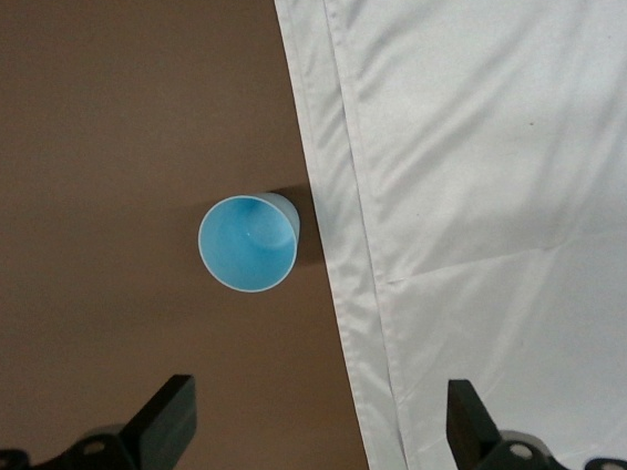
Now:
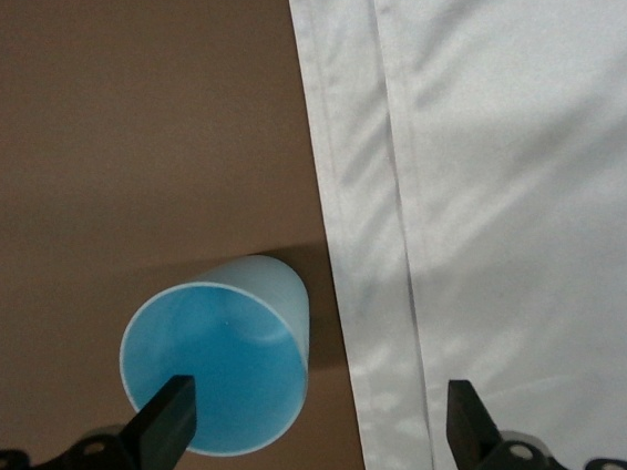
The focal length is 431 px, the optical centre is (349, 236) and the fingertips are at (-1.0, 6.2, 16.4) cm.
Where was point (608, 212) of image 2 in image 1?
[478, 161]
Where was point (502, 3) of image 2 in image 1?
[407, 37]
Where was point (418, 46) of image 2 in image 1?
[358, 63]
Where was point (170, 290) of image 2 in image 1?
[225, 201]
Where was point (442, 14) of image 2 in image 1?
[372, 45]
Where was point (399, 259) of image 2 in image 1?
[353, 193]
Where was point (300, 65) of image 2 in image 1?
[290, 77]
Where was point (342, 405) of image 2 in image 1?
[323, 287]
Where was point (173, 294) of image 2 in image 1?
[223, 208]
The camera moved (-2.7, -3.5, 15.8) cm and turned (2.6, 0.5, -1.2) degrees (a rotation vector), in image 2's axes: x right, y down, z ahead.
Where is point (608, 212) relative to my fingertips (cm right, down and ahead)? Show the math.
Match in image 1: (478, 161)
Lens distortion: small
With the camera's turn undone = (478, 161) rotated by (-2.6, -0.5, 1.2) degrees = (474, 184)
Shift in x = 474 − 608 = -134 px
Pixels from centre = 474 − 349 = 125 px
Depth = (focal length × move right − pixels from centre × move ahead) ÷ shift = (431 × (-2.7) − 125 × 15.8) ÷ (-134) = (-1163.7 − 1975) ÷ (-134) = -3138.7 ÷ (-134) = 23.4 cm
Right of the camera ≈ 14.3 cm
Down from the camera ≈ -1.3 cm
From the fingertips = (right, down, depth) − fingertips = (14.3, -1.3, 23.4) − (-1.0, 6.2, 16.4) = (15.3, -7.5, 7.0) cm
If I closed now, would that point be between the fingertips? no
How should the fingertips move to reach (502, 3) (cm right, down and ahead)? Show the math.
Match in image 1: (407, 37)
Lens distortion: small
With the camera's turn undone = (407, 37) rotated by (-2.6, -0.5, 1.2) degrees = (406, 62)
Shift in x = 406 − 502 = -96 px
Pixels from centre = 406 − 349 = 57 px
Depth = (focal length × move right − pixels from centre × move ahead) ÷ shift = (431 × (-2.7) − 57 × 15.8) ÷ (-96) = (-1163.7 − 900.6) ÷ (-96) = -2064.3 ÷ (-96) = 21.5 cm
Right of the camera = (x − centre x) × depth ÷ focal length = (502 − 349) × 21.5 ÷ 431 = 7.6 cm
Down from the camera = (y − centre y) × depth ÷ focal length = (3 − 236) × 21.5 ÷ 431 = -11.6 cm
From the fingertips = (right, down, depth) − fingertips = (7.6, -11.6, 21.5) − (-1.0, 6.2, 16.4) = (8.6, -17.8, 5.1) cm
If I closed now, would that point be between the fingertips? no
